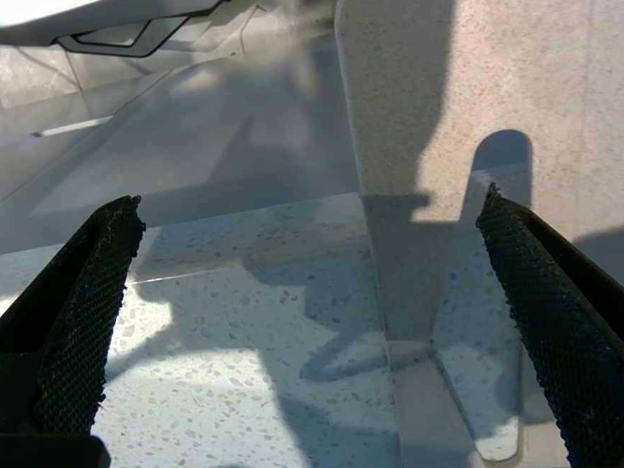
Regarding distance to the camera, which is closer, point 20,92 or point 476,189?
point 476,189

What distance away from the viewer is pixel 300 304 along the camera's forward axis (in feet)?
0.534

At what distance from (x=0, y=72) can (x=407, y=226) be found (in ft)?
3.323

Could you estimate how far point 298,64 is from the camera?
1.943 feet

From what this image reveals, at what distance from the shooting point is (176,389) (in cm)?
18.1

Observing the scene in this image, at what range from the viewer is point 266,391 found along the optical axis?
182 mm

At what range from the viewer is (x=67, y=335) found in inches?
2.97

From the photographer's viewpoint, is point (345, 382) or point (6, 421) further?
point (345, 382)

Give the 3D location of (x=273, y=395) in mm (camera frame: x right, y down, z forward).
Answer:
(-16, 65, 184)

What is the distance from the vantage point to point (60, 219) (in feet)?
0.905

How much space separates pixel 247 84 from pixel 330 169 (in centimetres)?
31.8

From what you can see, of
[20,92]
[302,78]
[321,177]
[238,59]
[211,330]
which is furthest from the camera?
[20,92]

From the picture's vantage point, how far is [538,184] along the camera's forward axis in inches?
5.41

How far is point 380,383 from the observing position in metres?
0.181

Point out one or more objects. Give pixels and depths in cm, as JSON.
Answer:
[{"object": "cutting board", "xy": [523, 76], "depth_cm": 12.2}]

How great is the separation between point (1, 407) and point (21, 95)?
3.343 ft

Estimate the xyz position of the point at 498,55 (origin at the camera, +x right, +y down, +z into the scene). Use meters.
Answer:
(0.047, -0.045, 0.120)

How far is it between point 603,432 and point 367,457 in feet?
0.464
